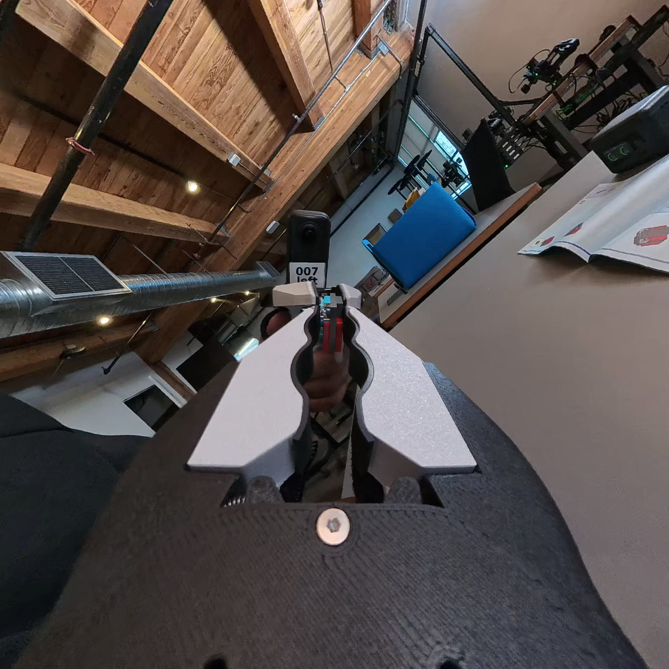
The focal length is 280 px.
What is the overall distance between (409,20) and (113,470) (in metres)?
5.917

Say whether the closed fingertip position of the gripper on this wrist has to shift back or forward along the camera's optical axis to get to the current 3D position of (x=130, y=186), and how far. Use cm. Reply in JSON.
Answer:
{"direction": "forward", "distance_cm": 287.3}

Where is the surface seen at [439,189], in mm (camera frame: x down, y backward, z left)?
(-610, -1183, -443)

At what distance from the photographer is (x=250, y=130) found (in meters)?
3.769

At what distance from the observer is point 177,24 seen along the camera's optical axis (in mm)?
2251

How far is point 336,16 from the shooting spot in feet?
11.177

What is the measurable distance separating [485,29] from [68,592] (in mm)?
4759

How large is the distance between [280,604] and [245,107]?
4498 mm

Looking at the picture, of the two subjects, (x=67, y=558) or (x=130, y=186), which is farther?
(x=130, y=186)

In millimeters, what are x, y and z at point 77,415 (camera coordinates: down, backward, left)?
(1105, -3830, 3501)

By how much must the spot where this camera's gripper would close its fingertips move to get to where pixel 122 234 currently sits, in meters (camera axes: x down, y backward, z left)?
(-1.205, -3.277, 2.593)

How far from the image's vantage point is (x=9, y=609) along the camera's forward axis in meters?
0.160

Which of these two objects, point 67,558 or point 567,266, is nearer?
point 67,558

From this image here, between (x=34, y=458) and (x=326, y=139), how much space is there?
5291 millimetres

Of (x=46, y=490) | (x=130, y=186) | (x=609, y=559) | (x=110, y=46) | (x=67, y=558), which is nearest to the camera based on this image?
(x=609, y=559)

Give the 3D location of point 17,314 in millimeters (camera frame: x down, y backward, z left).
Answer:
(-136, -1937, 2187)

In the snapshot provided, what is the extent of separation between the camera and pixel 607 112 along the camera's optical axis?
2.199 meters

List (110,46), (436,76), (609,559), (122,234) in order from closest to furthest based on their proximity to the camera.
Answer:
1. (609,559)
2. (110,46)
3. (122,234)
4. (436,76)

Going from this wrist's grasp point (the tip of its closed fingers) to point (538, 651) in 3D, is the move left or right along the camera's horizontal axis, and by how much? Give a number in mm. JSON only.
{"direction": "right", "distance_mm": 29}

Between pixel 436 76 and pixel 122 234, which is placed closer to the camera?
pixel 122 234

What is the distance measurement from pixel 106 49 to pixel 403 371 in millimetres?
2910

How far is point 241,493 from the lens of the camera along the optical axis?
63 mm

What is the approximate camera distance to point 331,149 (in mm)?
4493

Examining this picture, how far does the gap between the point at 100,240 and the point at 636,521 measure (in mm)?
4401

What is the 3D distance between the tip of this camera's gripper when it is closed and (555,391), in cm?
16.3

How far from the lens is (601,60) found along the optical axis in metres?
2.051

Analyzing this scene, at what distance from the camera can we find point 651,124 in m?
0.315
